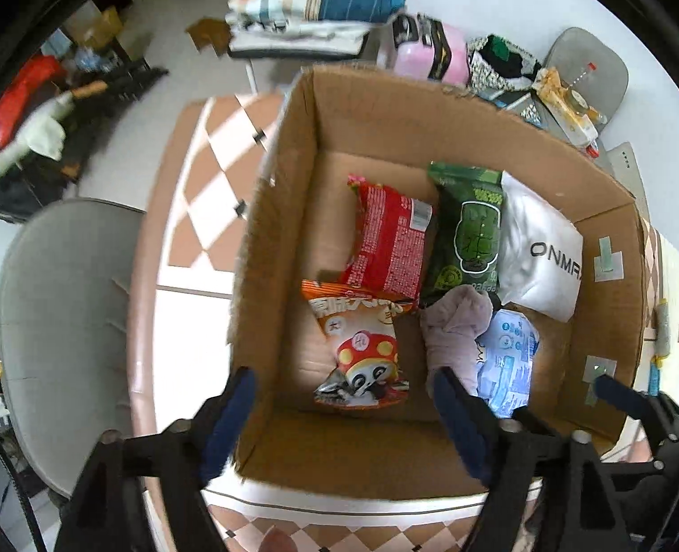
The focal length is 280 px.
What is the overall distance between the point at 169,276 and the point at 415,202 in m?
0.226

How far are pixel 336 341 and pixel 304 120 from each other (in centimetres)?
14.9

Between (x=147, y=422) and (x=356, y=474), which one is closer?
(x=356, y=474)

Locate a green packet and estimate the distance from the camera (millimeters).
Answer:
(468, 229), 190 millimeters

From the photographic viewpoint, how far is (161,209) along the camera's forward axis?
0.230m

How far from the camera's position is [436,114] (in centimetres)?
16.0

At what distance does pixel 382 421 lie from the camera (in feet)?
0.669

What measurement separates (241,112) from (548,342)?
407mm

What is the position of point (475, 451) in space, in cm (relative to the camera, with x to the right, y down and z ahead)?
(4.1, 5.2, 6.3)

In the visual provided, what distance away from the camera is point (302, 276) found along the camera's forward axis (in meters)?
0.220

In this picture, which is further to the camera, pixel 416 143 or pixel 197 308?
pixel 197 308

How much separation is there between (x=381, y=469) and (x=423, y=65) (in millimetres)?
844

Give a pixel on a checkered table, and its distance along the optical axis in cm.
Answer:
(198, 179), 23.5 cm

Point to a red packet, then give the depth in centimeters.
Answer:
(388, 240), 18.9 centimeters

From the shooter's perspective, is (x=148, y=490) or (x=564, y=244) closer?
(x=564, y=244)

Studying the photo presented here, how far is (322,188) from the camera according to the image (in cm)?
22.8

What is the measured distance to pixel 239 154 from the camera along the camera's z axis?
239mm

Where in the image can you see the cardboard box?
[385,446]

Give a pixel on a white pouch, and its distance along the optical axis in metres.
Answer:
(540, 255), 0.167 metres

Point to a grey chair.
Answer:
(59, 313)

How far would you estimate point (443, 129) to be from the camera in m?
0.173

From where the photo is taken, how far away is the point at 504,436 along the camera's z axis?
5.9cm

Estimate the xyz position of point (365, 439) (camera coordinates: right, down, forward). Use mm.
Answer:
(18, 116, 170)
